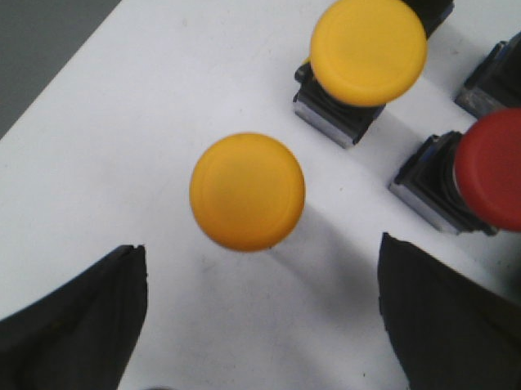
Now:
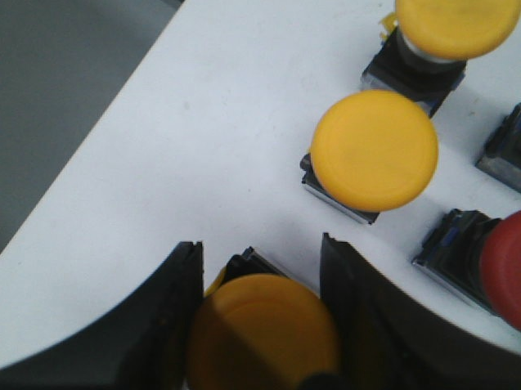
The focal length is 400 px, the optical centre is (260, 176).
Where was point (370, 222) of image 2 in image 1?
[354, 141]
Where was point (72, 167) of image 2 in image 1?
[64, 75]
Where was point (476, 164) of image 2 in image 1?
[455, 100]
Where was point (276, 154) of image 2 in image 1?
[268, 78]
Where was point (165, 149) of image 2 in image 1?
[160, 64]
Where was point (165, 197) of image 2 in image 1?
[157, 111]
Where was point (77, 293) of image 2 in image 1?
[64, 198]
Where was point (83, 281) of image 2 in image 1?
[70, 187]
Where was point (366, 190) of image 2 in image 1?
[360, 84]
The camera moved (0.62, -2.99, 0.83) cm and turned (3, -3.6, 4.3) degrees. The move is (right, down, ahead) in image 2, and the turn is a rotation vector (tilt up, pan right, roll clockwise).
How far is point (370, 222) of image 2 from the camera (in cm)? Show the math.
Same point in image 1: (354, 141)
Lens distortion: small
With the camera's turn undone = (354, 141) rotated by (-3, 3.6, -4.3) degrees = (378, 154)
Disparity in y = 154 − 222 = -68 px
Pixels from centre = 154 − 176 = -22 px
Depth = (focal length × move down − pixels from centre × move ahead) ÷ disparity = (400 × (-2.99) − (-22) × 0.83) ÷ (-68) = (-1196 − (-18.26)) ÷ (-68) = -1177.74 ÷ (-68) = 17.3 cm
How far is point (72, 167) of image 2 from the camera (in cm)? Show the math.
Same point in image 1: (64, 75)
Lens distortion: small
With the camera's turn undone = (64, 75) rotated by (-3, 3.6, -4.3) degrees = (90, 113)
Disparity in y = 113 − 167 = -54 px
Pixels from centre = 113 − 176 = -63 px
Depth = (focal length × move down − pixels from centre × move ahead) ÷ disparity = (400 × (-2.99) − (-63) × 0.83) ÷ (-54) = (-1196 − (-52.29)) ÷ (-54) = -1143.71 ÷ (-54) = 21.2 cm
